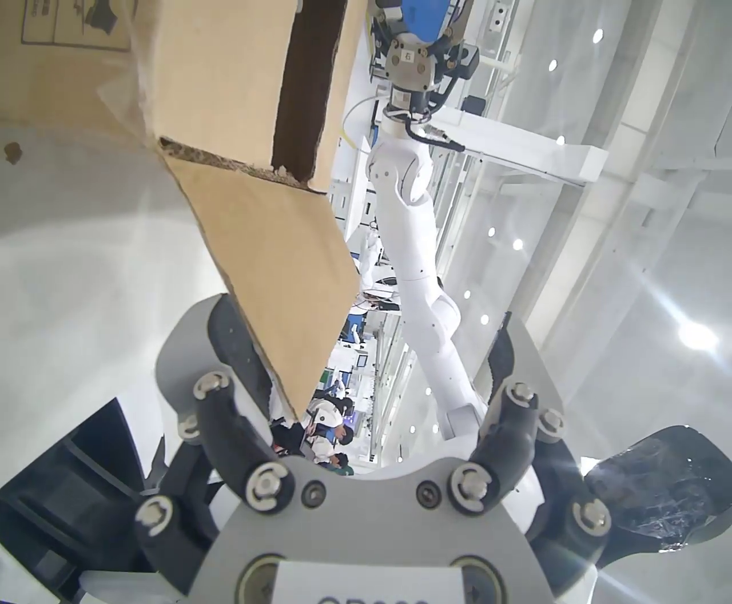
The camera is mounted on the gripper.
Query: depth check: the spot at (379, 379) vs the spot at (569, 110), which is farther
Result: spot at (379, 379)
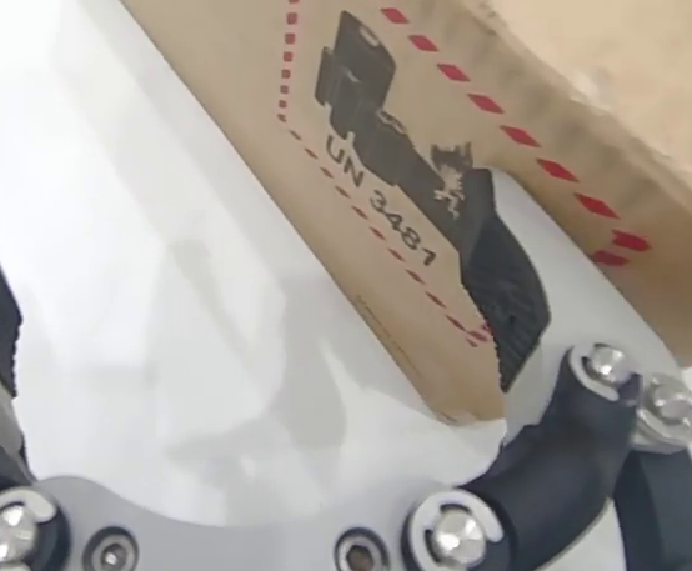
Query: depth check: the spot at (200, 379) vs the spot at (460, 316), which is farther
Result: spot at (200, 379)
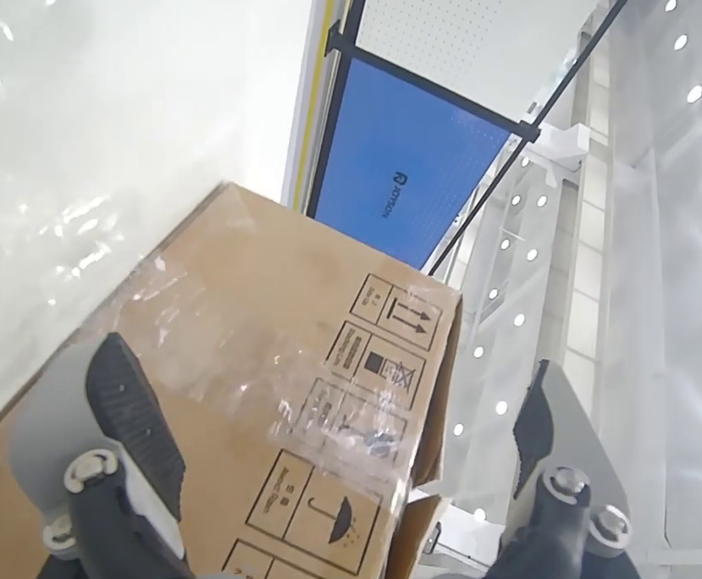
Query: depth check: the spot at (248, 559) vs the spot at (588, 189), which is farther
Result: spot at (588, 189)
